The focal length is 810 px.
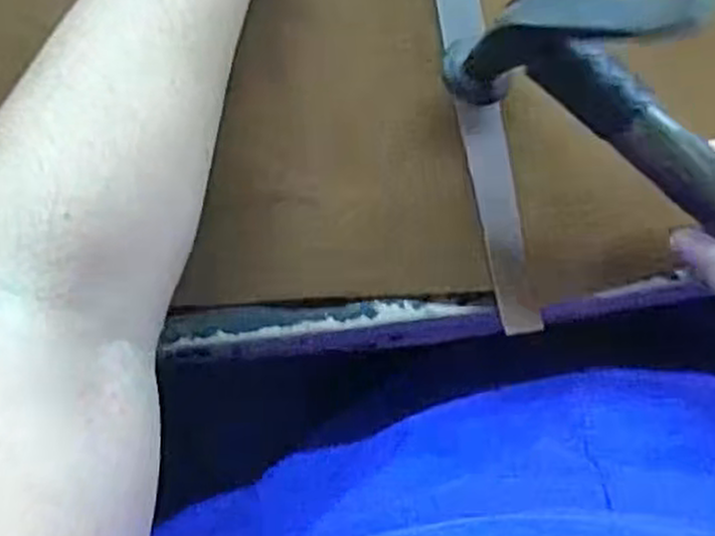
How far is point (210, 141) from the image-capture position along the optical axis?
0.964 ft

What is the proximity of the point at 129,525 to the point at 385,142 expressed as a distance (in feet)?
0.638

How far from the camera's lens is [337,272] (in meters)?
0.349

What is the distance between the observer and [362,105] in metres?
0.356

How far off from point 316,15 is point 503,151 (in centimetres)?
10.5

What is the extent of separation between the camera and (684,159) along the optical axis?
0.956ft

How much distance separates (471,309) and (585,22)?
0.473ft

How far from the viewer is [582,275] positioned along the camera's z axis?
0.363 metres

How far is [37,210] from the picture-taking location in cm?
22.6

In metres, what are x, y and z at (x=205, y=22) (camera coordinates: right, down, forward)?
(-0.057, -0.092, 0.293)

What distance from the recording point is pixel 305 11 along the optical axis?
0.360 m

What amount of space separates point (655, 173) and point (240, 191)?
0.166m

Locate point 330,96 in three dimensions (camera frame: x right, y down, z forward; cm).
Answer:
(-1.2, -7.8, 35.6)

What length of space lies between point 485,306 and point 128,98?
6.88 inches

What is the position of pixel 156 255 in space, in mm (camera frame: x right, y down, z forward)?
(-65, -5, 259)

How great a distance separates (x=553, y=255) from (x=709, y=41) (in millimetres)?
120

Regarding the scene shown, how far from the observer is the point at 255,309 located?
1.125ft

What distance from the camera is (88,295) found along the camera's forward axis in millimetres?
232
